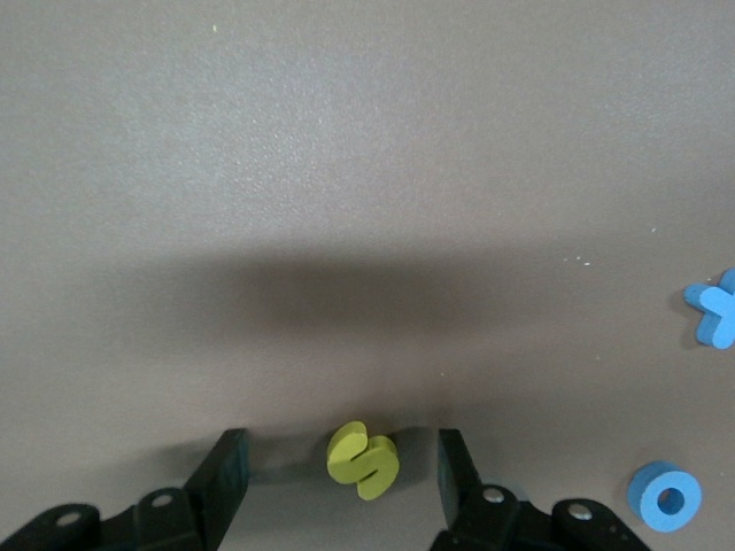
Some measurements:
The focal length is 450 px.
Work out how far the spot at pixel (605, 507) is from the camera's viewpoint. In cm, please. 10.4 cm.
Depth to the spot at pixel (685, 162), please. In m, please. 0.155 m.
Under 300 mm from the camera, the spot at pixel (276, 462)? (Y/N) Y.
